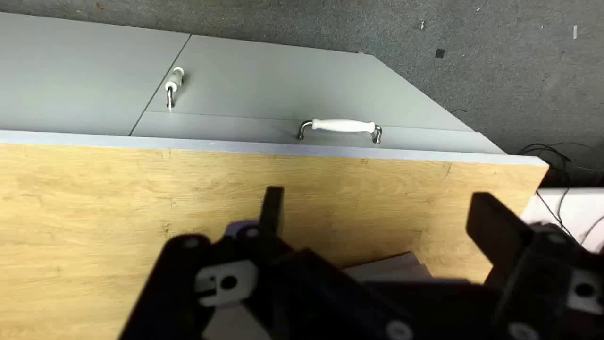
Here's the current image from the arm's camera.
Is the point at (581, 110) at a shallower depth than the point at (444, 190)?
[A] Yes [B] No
[B] No
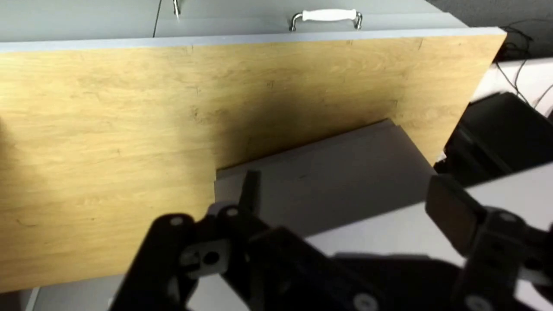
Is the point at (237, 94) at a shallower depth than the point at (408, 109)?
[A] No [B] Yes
[B] Yes
